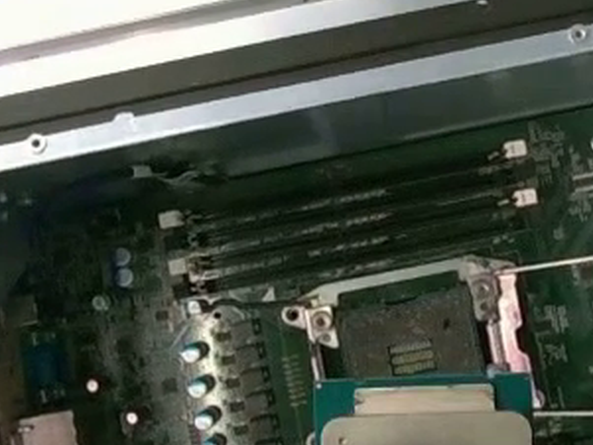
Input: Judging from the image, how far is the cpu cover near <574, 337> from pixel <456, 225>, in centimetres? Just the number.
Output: 7.0
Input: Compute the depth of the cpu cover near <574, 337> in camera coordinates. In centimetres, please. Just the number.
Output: 32.5
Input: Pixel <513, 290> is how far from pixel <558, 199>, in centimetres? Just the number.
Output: 4.6
